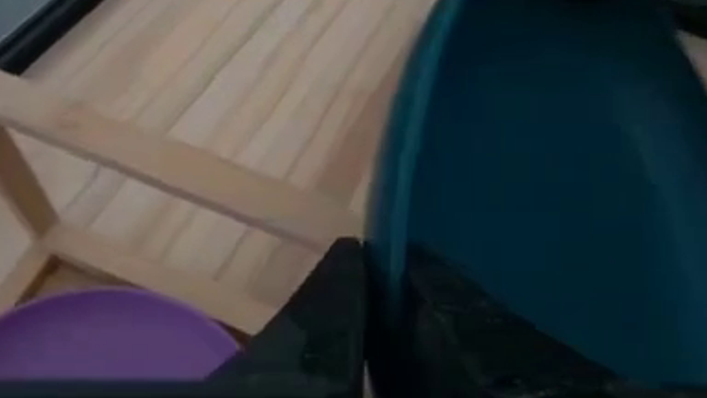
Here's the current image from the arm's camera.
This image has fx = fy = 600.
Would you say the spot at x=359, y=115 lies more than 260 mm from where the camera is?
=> Yes.
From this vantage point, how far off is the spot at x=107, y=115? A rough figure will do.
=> About 240 mm from the camera.
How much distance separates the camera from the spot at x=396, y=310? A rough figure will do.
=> 91 mm.
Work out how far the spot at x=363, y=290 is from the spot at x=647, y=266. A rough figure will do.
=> Best guess: 131 mm.
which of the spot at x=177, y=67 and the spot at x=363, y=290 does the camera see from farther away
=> The spot at x=177, y=67 is more distant.
